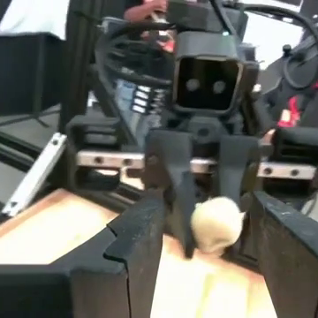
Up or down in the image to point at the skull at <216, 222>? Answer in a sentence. To aim directly at the skull at <216, 222>, the end effector must shift, in its own camera frame, down.
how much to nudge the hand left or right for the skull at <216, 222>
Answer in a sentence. The left/right gap between the gripper fingers and the skull at <216, 222> measures 0.003 metres to the right.
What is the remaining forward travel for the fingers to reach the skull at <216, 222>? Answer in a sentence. The axial distance from the jaws to the skull at <216, 222> is 0.012 metres.
